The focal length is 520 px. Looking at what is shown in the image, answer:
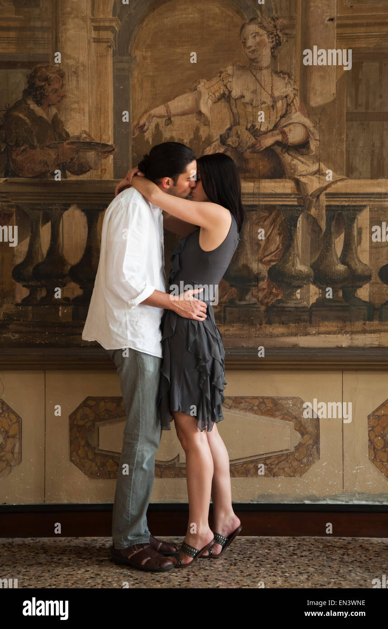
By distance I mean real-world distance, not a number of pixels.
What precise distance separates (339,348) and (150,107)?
172 cm

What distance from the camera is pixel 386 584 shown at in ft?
7.77

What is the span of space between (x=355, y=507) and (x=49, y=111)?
2.79 m

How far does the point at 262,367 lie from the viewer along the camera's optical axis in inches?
114

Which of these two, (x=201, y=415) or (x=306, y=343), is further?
(x=306, y=343)

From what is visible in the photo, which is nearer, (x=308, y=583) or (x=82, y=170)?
(x=308, y=583)

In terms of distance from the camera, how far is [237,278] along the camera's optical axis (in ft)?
9.62

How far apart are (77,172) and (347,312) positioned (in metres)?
1.71

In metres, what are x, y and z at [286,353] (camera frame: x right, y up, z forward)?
(0.52, -0.22, 2.90)

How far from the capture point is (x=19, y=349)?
2.89 metres

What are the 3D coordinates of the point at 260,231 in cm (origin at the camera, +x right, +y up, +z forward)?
(37, 47, 292)

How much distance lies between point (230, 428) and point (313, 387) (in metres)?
0.52

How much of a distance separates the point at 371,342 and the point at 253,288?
73 cm

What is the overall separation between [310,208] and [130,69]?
1276 millimetres

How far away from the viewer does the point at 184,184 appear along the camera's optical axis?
8.08ft

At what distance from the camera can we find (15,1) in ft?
9.36

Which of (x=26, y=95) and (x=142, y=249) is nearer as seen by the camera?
(x=142, y=249)

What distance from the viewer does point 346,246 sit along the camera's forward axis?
2.92 metres

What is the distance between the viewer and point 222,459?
2.63 metres

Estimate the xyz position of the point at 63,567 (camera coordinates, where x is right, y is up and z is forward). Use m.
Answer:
(-0.63, -1.21, 2.47)

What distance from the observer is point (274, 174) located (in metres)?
2.90
